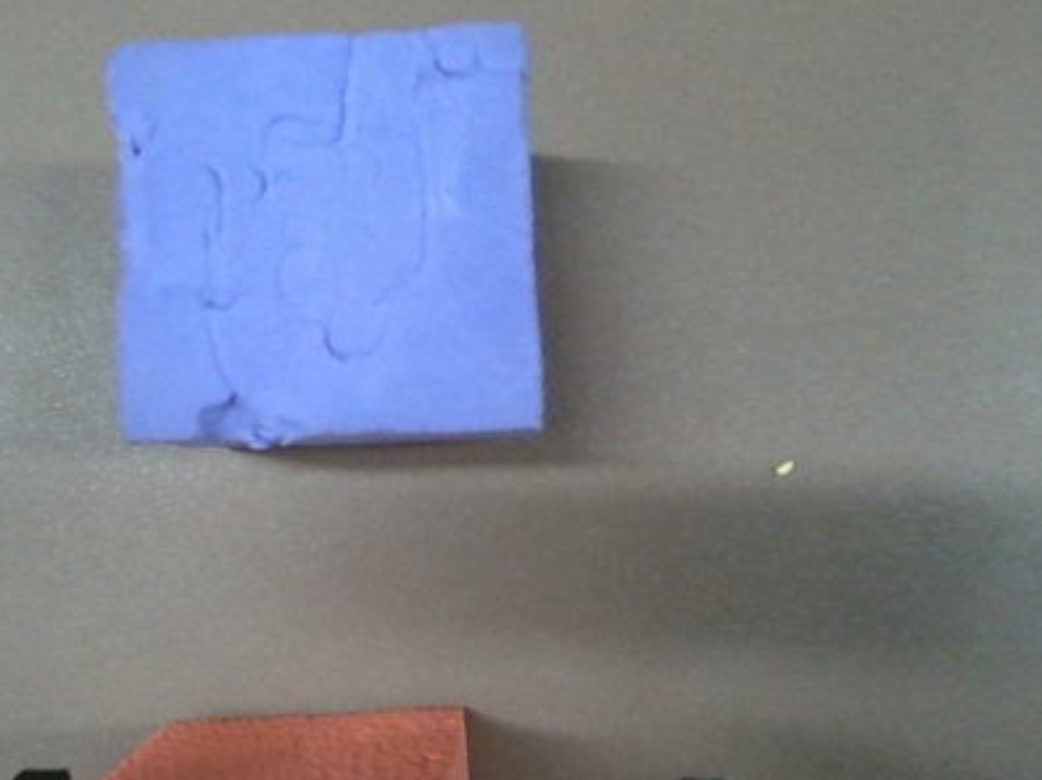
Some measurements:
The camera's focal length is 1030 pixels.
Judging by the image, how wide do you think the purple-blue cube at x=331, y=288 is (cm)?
~6.0 centimeters

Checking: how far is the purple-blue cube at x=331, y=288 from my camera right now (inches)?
~5.8 inches

